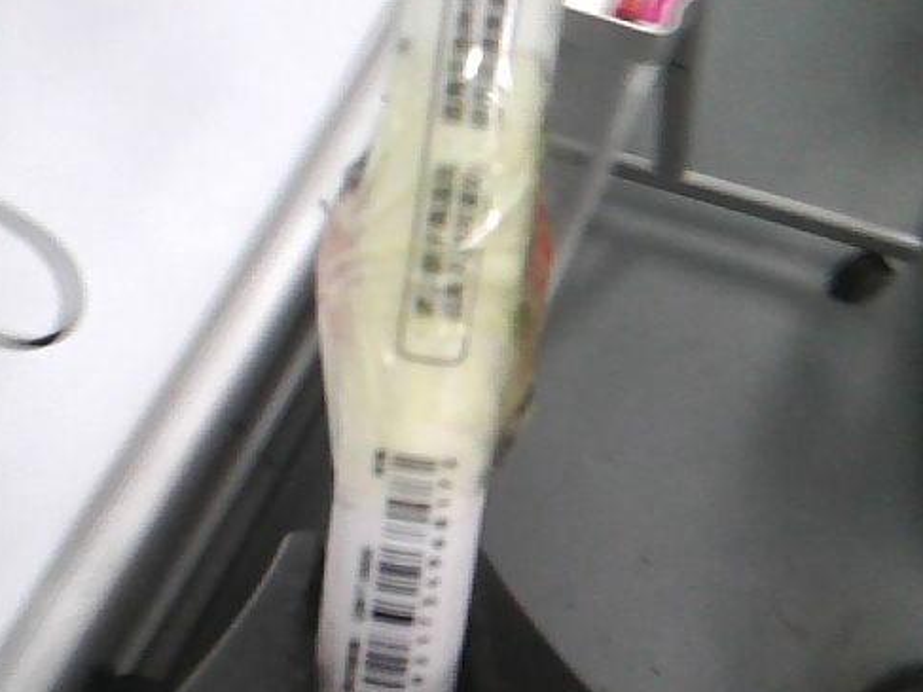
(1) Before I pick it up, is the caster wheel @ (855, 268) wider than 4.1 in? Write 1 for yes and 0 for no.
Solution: 0
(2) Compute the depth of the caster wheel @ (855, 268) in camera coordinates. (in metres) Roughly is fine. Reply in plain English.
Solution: Measured from the camera, the caster wheel @ (855, 268) is 1.14 m away.
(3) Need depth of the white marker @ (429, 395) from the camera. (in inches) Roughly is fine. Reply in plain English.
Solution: From the lens, the white marker @ (429, 395) is about 3 in away.
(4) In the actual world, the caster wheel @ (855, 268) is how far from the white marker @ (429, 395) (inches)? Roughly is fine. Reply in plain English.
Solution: The 3D distance between the caster wheel @ (855, 268) and the white marker @ (429, 395) comes to 48 in.
